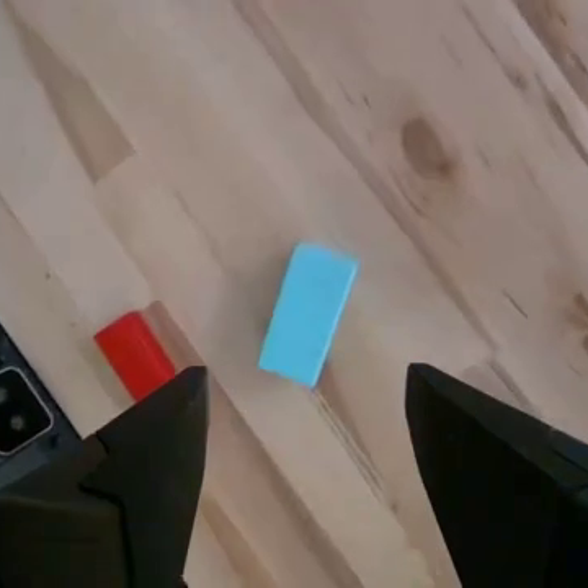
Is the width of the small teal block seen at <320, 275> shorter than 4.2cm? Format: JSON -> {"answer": true}
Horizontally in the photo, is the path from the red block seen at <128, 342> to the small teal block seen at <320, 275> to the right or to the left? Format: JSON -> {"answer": "right"}
